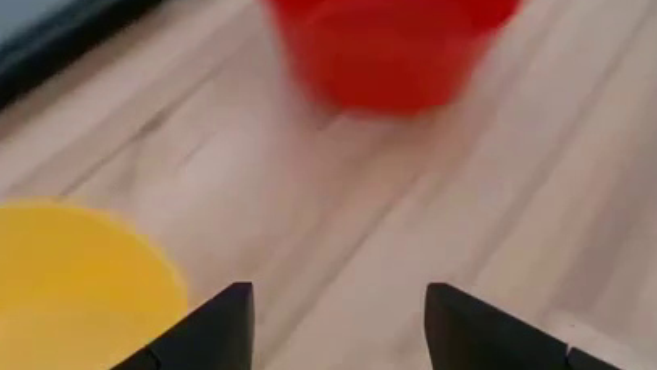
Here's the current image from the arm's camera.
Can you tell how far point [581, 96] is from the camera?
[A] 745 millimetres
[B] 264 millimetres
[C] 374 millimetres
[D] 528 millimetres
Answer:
[B] 264 millimetres
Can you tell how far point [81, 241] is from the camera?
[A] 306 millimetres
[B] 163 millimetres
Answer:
[B] 163 millimetres
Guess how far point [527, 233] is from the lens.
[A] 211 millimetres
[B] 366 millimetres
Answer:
[A] 211 millimetres
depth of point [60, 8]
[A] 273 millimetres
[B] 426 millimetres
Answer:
[A] 273 millimetres
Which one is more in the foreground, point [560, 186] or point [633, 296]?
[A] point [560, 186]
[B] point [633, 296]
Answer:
[B] point [633, 296]
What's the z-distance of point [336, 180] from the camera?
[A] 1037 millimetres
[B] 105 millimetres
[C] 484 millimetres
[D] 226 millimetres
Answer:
[D] 226 millimetres
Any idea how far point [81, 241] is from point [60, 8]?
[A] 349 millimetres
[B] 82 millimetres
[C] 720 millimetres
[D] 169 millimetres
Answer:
[D] 169 millimetres
